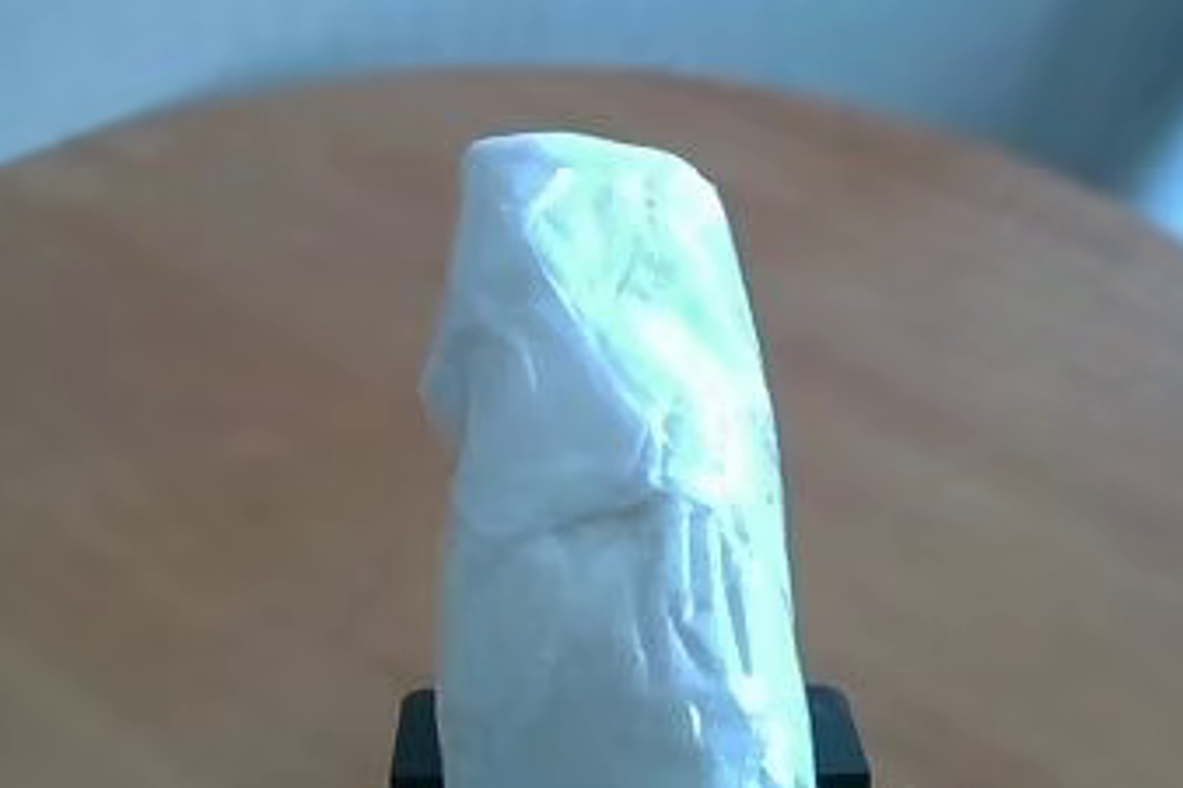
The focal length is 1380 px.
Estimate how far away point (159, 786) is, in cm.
32.4
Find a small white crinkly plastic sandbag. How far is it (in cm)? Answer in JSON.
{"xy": [621, 688], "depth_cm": 14.3}
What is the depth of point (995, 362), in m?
0.430
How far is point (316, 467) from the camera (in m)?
0.397
